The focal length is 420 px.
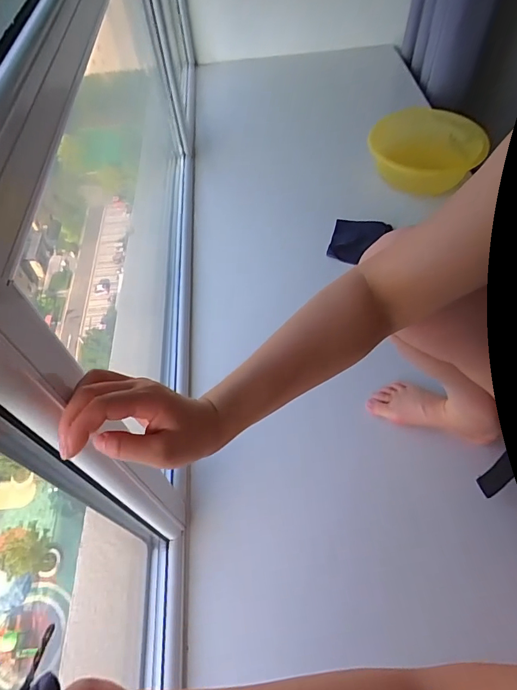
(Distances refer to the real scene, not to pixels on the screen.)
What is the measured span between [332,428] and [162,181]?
0.879m

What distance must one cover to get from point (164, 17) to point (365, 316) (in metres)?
1.276

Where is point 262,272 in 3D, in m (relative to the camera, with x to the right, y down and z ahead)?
(0.016, -0.286, 1.672)

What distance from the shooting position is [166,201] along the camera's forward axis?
132.1cm

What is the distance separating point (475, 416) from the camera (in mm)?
675

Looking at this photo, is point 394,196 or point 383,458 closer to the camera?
point 383,458

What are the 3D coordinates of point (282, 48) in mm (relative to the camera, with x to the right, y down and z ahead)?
(117, -1435, 2043)

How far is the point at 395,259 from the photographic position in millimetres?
391

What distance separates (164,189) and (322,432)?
2.873 ft

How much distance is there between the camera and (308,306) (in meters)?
0.415

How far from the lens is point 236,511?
2.681 ft

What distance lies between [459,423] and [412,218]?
592 mm

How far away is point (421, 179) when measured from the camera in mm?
1061

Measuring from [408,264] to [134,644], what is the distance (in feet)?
2.094

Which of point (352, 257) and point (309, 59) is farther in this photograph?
point (309, 59)

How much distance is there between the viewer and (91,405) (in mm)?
289

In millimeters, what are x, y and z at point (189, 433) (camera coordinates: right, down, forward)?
(-53, 68, 326)

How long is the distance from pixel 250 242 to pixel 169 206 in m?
0.383

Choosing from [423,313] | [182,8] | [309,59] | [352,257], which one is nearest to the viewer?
[423,313]

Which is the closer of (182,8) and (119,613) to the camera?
(119,613)

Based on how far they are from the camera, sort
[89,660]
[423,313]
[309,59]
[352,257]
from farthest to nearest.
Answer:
[309,59]
[352,257]
[89,660]
[423,313]

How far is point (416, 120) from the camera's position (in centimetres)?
110.1

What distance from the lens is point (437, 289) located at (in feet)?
1.289
